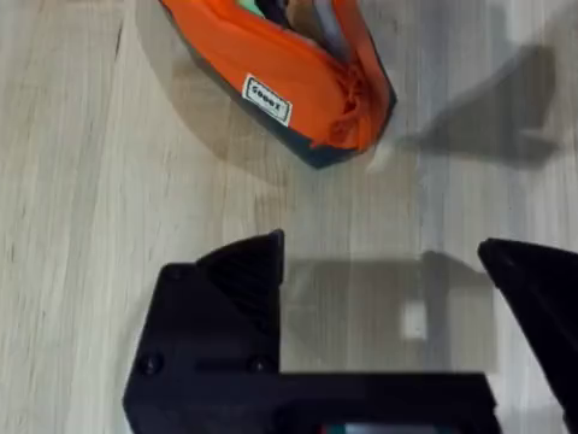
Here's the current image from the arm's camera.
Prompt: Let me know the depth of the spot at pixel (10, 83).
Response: 0.343 m

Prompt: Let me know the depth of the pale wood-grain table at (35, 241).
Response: 0.313 m

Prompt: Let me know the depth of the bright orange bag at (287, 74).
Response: 0.255 m

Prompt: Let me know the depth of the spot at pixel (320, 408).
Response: 0.104 m

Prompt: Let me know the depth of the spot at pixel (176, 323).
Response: 0.143 m

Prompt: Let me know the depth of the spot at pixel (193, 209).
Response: 0.316 m

